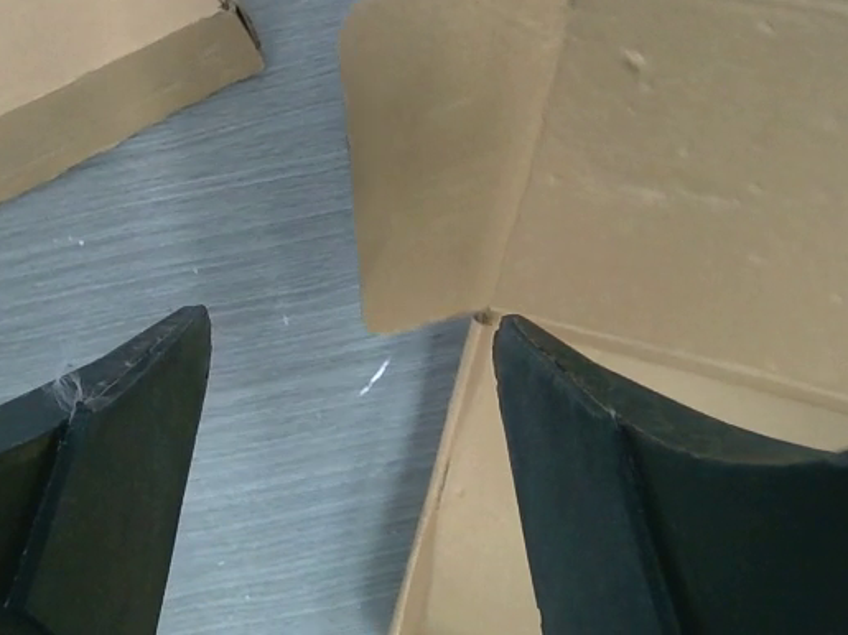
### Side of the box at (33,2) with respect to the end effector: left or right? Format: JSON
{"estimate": "left"}

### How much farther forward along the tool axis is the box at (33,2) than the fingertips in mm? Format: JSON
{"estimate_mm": 194}

